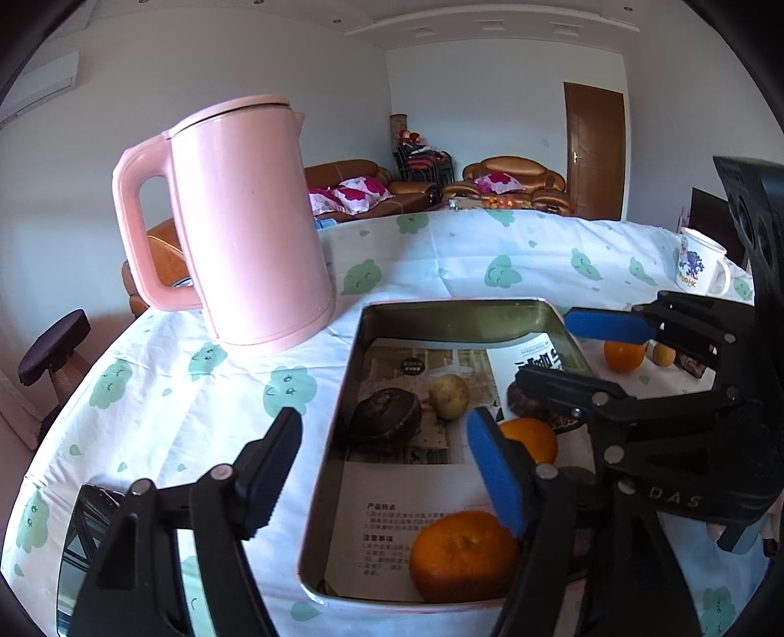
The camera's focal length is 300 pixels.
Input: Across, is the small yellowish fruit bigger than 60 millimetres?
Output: nope
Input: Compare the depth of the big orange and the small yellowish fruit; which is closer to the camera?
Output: the big orange
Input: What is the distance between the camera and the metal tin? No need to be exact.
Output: 229 millimetres
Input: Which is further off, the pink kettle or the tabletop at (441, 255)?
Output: the tabletop
